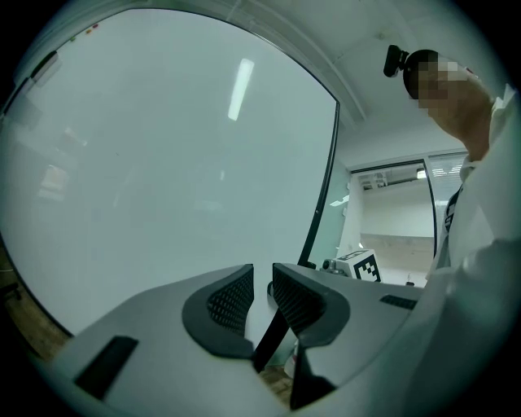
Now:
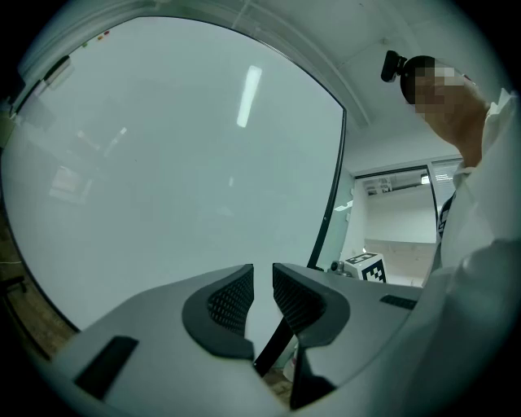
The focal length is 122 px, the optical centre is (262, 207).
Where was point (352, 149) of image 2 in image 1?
[347, 144]
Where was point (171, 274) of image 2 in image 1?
[157, 276]
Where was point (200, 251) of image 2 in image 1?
[188, 250]
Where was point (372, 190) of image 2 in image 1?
[367, 185]
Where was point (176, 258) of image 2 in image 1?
[161, 259]
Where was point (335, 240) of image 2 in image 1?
[332, 235]
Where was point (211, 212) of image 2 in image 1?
[199, 206]
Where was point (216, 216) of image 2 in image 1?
[205, 210]
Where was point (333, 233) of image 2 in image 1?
[330, 228]
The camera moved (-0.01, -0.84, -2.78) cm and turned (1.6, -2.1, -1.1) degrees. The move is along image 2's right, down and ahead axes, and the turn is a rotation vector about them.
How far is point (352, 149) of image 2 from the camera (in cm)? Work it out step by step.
Same point in image 1: (347, 144)
Lens distortion: too large to triangulate
Depth ~ 151.0 cm
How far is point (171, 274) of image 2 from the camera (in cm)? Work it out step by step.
Same point in image 1: (157, 276)
Lens distortion: too large to triangulate
Depth ~ 17.8 cm
